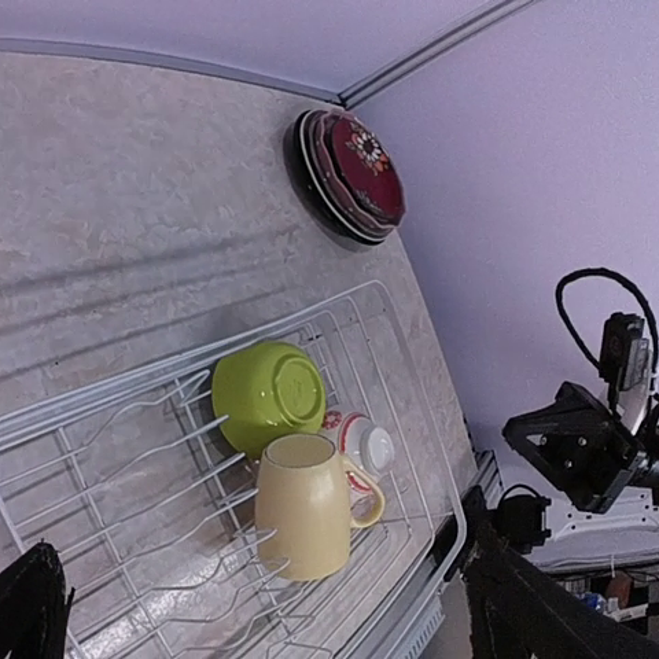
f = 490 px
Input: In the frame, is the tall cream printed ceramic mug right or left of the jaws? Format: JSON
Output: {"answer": "right"}
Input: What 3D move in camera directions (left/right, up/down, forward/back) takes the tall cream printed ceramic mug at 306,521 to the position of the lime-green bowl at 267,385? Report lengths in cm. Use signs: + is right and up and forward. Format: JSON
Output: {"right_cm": -2.9, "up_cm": 9.8, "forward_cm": 4.7}
